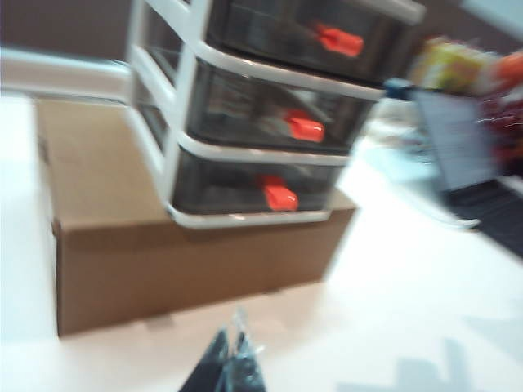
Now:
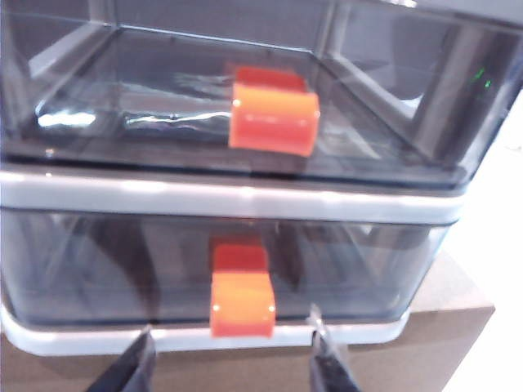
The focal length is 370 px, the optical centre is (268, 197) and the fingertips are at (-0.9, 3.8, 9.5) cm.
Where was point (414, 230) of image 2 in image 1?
[332, 169]
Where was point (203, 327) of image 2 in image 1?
[258, 212]
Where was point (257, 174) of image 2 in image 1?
[290, 147]
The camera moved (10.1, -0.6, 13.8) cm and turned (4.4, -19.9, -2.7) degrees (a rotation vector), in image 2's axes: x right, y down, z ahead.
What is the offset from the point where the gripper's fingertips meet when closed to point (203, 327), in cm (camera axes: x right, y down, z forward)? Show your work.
In image 1: (258, 212)
Lens distortion: small
With the camera's turn undone = (258, 212) rotated by (-4.4, 19.9, 2.7) degrees = (390, 245)
Parallax in x = 390 - 203 = 187 px
Pixels from centre = 390 - 268 = 122 px
Depth = (focal length × move right - pixels from centre × move ahead) / parallax = (370 × 10.1 - 122 × 13.8) / 187 = (3737 - 1683.6) / 187 = 2053.4 / 187 = 11.0 cm
Right of the camera = (x - centre x) × depth / focal length = (203 - 268) × 11.0 / 370 = -1.9 cm
Down from the camera = (y - centre y) × depth / focal length = (327 - 197) × 11.0 / 370 = 3.9 cm
From the fingertips = (right, down, depth) - fingertips = (-1.9, 3.9, 11.0) - (-0.9, 3.8, 9.5) = (-1.0, 0.1, 1.5) cm
If I closed now, would that point be between the fingertips? maybe
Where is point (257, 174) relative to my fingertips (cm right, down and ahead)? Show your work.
In image 1: (290, 147)
Lens distortion: small
With the camera's turn undone = (290, 147) rotated by (-4.4, 19.9, 2.7) degrees = (429, 177)
Parallax in x = 429 - 257 = 172 px
Pixels from centre = 429 - 268 = 161 px
Depth = (focal length × move right - pixels from centre × move ahead) / parallax = (370 × 10.1 - 161 × 13.8) / 172 = (3737 - 2221.8) / 172 = 1515.2 / 172 = 8.8 cm
Right of the camera = (x - centre x) × depth / focal length = (257 - 268) × 8.8 / 370 = -0.3 cm
Down from the camera = (y - centre y) × depth / focal length = (174 - 197) × 8.8 / 370 = -0.5 cm
From the fingertips = (right, down, depth) - fingertips = (-0.3, -0.5, 8.8) - (-0.9, 3.8, 9.5) = (0.6, -4.3, -0.7) cm
If I closed now, would that point be between the fingertips? no
